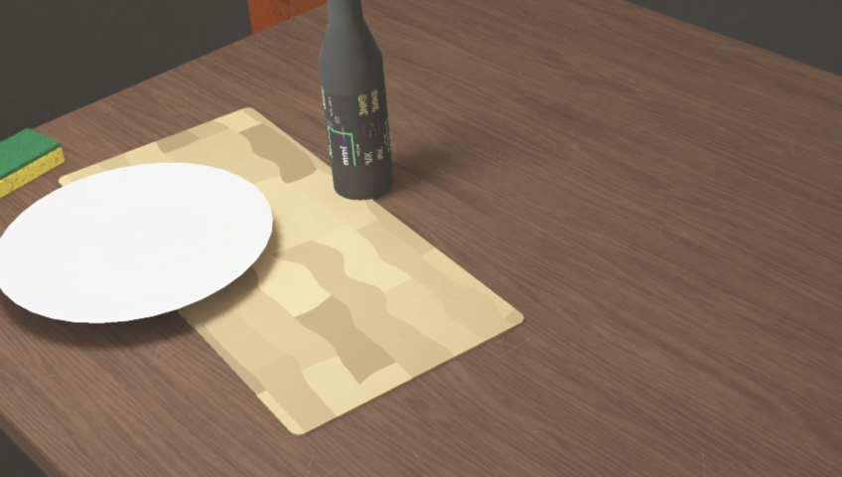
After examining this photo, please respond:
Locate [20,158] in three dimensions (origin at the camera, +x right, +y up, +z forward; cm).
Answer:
(-40.9, 8.2, 132.2)

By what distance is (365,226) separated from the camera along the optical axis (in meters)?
1.221

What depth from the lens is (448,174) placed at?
50.82 inches

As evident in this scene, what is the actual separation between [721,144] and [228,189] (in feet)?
1.616

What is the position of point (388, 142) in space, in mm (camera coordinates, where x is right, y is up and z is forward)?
(-31, 92, 1246)

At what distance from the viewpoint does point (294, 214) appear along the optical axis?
4.088ft

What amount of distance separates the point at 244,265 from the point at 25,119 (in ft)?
7.422

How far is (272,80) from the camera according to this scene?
1.480 meters

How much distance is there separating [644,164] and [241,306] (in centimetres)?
42.8

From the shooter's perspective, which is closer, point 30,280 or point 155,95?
point 30,280

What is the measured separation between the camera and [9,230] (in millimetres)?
1213

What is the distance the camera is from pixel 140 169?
1291 millimetres

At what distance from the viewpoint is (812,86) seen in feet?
4.549

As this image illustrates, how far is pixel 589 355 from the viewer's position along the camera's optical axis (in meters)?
1.051

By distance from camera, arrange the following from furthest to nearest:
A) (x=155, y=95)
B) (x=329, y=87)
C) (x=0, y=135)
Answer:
1. (x=0, y=135)
2. (x=155, y=95)
3. (x=329, y=87)

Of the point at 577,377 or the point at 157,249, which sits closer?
the point at 577,377

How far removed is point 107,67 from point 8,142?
214.9 centimetres

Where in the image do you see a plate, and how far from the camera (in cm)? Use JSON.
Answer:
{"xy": [133, 242], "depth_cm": 121.6}
